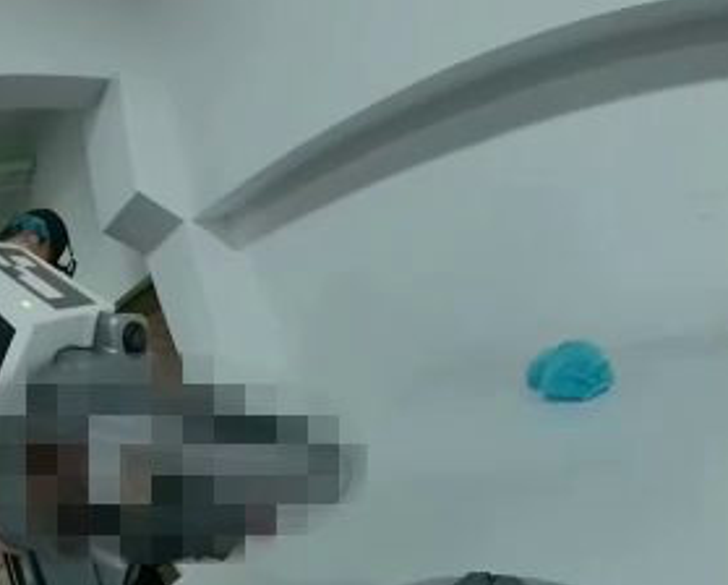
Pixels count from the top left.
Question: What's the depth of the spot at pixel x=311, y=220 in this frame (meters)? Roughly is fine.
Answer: 1.39

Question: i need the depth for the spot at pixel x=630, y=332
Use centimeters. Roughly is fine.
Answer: 83

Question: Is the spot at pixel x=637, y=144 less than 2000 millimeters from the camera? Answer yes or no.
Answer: Yes

